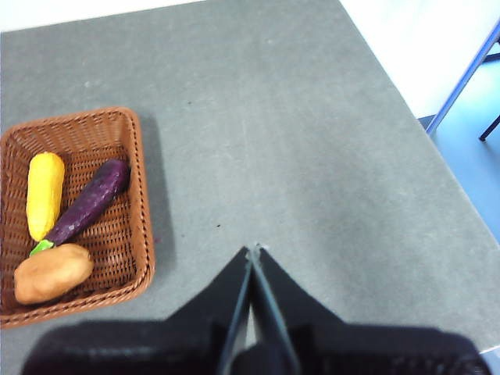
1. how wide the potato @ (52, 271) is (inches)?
2.2 inches
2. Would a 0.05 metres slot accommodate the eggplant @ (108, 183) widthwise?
yes
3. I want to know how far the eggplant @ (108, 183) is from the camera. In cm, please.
Somewhere near 47.7 centimetres.
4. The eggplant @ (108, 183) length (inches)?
Best guess, 5.7 inches.
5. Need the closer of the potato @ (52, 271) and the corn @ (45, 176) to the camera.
The potato is nearer the lens.
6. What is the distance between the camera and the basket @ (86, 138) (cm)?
53.4 centimetres or so.
